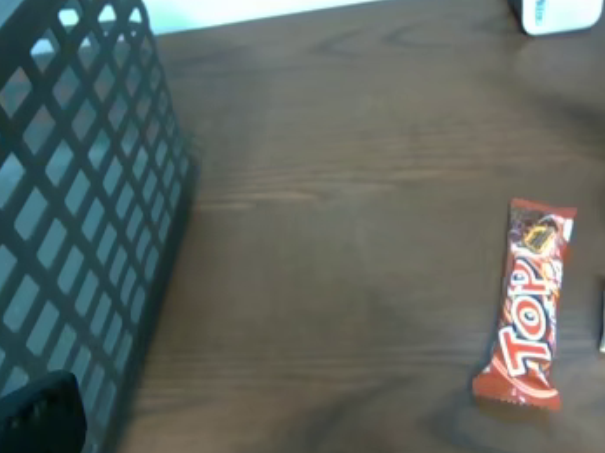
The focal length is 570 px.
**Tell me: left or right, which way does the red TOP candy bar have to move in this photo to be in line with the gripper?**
Left.

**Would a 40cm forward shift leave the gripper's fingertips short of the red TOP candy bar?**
Nope.

